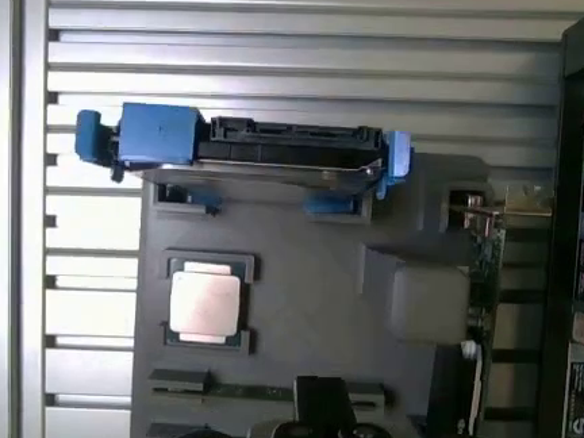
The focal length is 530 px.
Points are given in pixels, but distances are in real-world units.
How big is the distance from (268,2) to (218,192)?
141mm

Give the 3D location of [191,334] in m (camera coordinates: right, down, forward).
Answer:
(-0.062, 0.072, 0.325)

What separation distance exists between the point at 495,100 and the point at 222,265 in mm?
202

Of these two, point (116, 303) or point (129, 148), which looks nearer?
point (129, 148)

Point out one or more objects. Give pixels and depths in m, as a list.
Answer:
- hard drive (242, 153): 0.189 m
- processor chip (206, 306): 0.323 m
- ram (237, 392): 0.336 m

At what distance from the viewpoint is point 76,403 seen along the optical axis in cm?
34.8

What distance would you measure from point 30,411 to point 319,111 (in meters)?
0.278

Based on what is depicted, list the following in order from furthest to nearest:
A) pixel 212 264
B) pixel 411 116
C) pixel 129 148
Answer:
1. pixel 411 116
2. pixel 212 264
3. pixel 129 148

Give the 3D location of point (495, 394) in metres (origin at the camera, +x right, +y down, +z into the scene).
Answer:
(0.134, 0.115, 0.348)

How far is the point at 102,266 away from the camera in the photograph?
0.346 meters

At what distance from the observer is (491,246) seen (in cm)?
27.0

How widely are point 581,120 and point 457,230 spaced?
0.317 ft

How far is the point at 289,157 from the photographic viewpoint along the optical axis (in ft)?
0.620

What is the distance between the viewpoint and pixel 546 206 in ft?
0.717

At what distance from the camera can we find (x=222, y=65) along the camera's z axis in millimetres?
346

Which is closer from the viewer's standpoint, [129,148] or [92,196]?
[129,148]

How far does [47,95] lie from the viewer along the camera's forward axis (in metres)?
0.348

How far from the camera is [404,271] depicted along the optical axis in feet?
0.661
